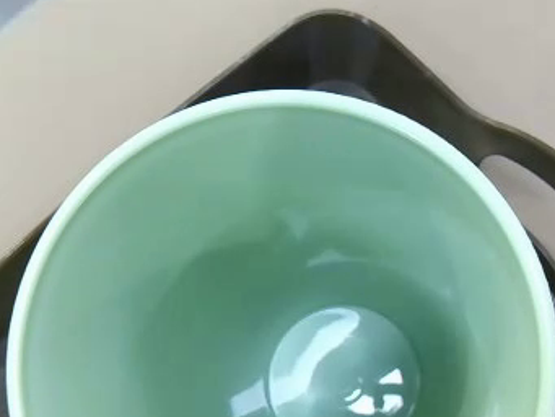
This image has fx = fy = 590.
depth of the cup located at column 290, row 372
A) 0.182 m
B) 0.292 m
A) 0.182 m
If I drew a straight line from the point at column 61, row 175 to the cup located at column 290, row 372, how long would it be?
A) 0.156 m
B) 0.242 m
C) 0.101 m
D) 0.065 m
A) 0.156 m
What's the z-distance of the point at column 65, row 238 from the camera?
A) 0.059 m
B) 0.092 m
B) 0.092 m
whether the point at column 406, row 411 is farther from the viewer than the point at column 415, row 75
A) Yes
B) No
B) No
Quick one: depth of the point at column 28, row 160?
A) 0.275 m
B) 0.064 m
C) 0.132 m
A) 0.275 m
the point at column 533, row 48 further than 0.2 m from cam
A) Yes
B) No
A) Yes
